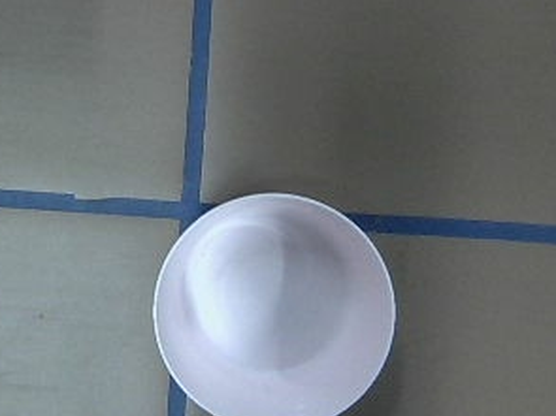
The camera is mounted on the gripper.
**Question:** Give me the range from the camera to the spot at pixel <83, 55>. Answer in metres.
**Answer:** 0.459

**Question:** What depth would a depth sensor at the camera report for the spot at pixel <49, 117>, in metres?
**Answer:** 0.462

**Question:** Camera distance of the spot at pixel <504, 336>, in metres?
**Answer:** 0.495

